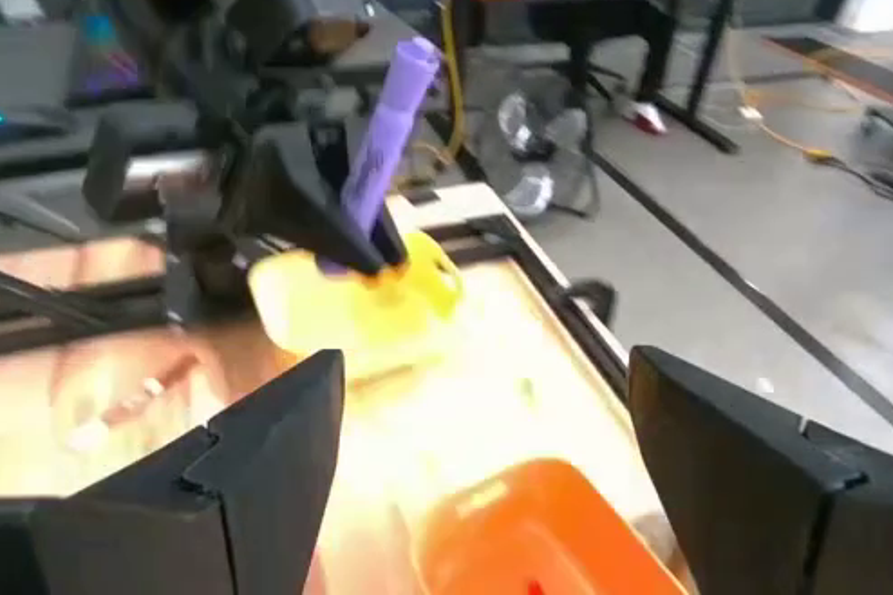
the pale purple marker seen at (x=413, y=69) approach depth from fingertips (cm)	13.0
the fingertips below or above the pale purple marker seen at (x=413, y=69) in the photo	below
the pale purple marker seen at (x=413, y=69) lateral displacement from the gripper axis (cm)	left by 2.0
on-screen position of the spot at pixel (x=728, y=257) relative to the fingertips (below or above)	above
